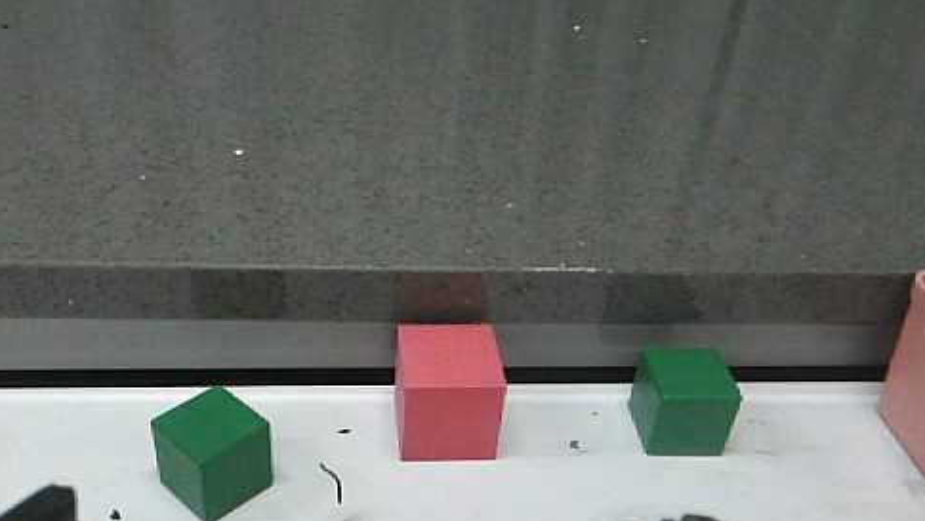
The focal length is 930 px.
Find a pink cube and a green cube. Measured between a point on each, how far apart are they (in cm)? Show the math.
Pink cube: pixel (451, 390), depth ~ 53.8 cm
Green cube: pixel (212, 441), depth ~ 51.1 cm
Difference in the image plane ~ 13.5 cm
Depth difference = 53.8 - 51.1 = 2.7 cm
Total distance = sqrt(difference in the image plane**2 + depth difference**2) = sqrt(13.5**2 + 2.7**2) = 13.8 cm
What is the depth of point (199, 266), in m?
0.564
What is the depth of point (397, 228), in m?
0.607
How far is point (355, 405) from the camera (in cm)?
61.2
